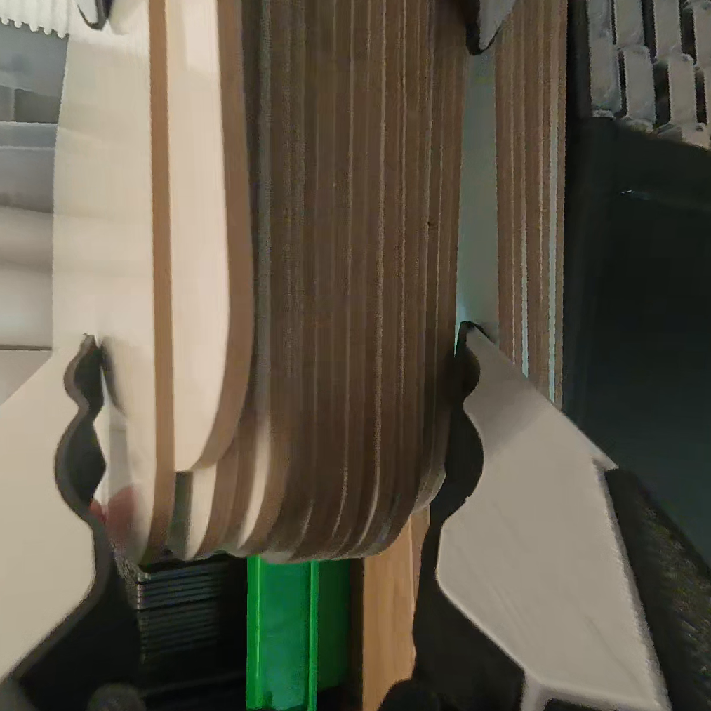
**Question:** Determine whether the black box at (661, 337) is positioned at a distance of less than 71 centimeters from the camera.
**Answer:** yep

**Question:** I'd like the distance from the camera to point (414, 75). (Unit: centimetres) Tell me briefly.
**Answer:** 11.3 centimeters.

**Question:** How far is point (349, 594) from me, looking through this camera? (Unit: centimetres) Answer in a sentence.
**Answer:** It's roughly 24.1 centimeters from the lens.

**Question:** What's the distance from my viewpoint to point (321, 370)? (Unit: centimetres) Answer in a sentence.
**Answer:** I'd estimate 9.5 centimeters.

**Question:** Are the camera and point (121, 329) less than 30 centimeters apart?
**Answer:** yep

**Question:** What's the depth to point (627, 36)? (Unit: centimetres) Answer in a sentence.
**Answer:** That's 50.2 centimeters.

